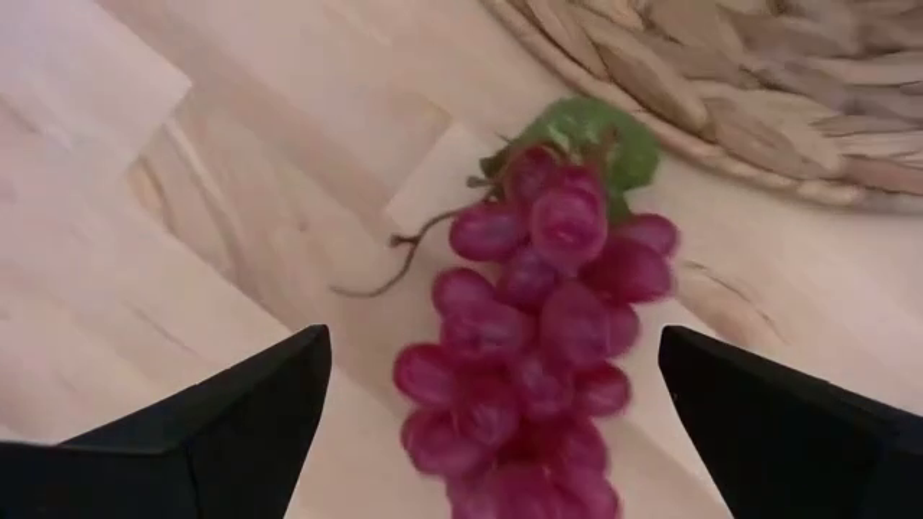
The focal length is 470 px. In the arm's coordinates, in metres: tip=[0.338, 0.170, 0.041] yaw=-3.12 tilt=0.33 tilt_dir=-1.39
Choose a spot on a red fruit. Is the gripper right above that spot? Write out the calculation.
Red fruit: at (424, 366)
Spot straight below the gripper: (502, 336)
Error right in the image ≈ -0.019 m
Error up in the image ≈ -0.010 m
Image right, in the arm's axes = (cos(yaw), sin(yaw)) = (cos(-3.12), sin(-3.12)) = (-1.000, -0.022)
Image up, in the arm's axes = (-sin(yaw), cos(yaw)) = (0.022, -1.000)
Move = error right · image right + error up · image up = -0.019 · (-1.000, -0.022) + (-0.010) · (0.022, -1.000) = (0.019, 0.010) m
Goal = tip + move = (0.338, 0.170) + (0.019, 0.010) = (0.357, 0.180) m
Length of the move = √(0.019² + 0.010²) = 0.021 m
Lined up (within 0.02 m)? 0.021 ≥ 0.02, so no
